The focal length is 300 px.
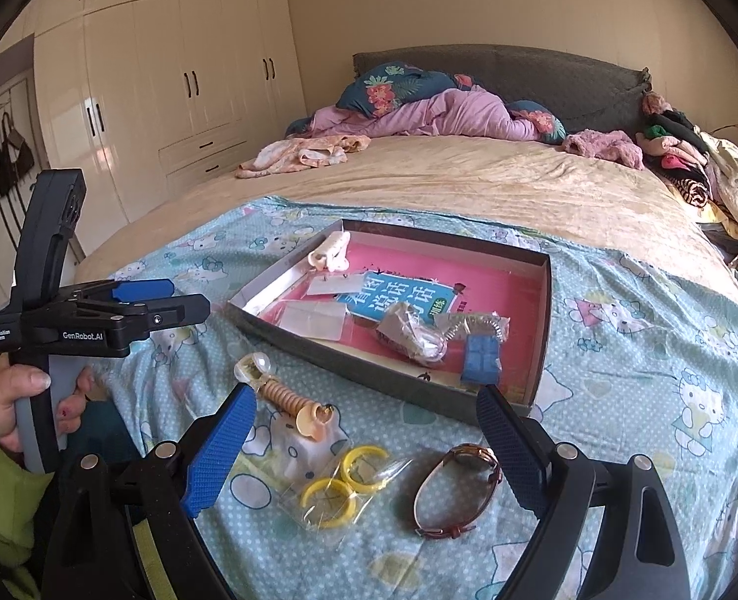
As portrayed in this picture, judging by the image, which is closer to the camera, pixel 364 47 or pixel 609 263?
pixel 609 263

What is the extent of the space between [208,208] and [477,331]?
0.836 metres

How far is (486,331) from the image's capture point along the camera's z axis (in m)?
0.255

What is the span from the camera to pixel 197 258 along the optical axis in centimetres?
49.5

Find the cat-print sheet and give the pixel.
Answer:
[640, 337]

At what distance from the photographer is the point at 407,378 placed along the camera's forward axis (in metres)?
0.207

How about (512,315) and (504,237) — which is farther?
(504,237)

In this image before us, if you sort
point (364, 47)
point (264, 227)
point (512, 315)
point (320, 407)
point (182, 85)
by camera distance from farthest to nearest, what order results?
point (364, 47) > point (182, 85) > point (264, 227) > point (512, 315) > point (320, 407)

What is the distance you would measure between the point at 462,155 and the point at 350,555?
1066 millimetres

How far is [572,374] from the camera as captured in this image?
22.4cm

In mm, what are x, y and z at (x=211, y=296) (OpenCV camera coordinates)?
(-217, -5, 378)

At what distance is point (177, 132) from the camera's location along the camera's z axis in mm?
1623

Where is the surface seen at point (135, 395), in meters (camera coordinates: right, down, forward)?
(-0.256, 0.103, 0.247)

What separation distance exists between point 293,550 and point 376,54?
8.690ft

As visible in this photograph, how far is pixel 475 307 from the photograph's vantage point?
1.014 ft

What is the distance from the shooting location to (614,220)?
0.479 meters

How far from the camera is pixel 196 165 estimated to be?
1.870 metres

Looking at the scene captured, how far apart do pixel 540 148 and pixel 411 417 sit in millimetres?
1342
